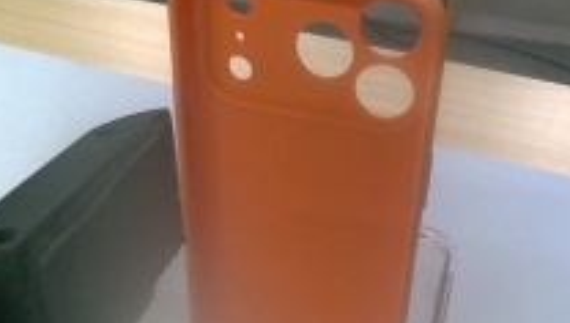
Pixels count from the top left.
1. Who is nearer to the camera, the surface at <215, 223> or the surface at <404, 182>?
The surface at <404, 182>.
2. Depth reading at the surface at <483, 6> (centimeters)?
150.7 cm.
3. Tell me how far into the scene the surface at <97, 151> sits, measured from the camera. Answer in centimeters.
8.6 cm.
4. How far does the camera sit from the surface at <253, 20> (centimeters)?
16.5 cm.
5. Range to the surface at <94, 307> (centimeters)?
7.8 cm.
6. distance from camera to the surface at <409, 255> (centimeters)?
18.6 cm.
